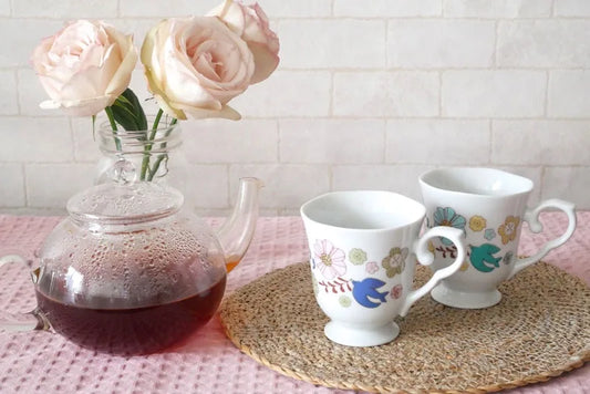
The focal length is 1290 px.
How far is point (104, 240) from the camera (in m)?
0.897
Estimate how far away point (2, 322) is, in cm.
90.7
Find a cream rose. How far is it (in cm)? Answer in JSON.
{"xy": [196, 66], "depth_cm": 86.0}
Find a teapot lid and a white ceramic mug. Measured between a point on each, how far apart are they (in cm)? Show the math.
Teapot lid: at (125, 203), depth ≈ 90.7 cm
White ceramic mug: at (369, 261), depth ≈ 88.6 cm
Gap across the image ≈ 17.4 cm
Depth gap = 90.7 − 88.6 = 2.1 cm
Total distance = √(gap across the image² + depth gap²) = √(17.4² + 2.1²) = 17.5 cm
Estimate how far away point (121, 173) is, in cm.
91.8
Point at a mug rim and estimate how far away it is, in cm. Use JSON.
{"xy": [363, 192], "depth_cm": 96.2}
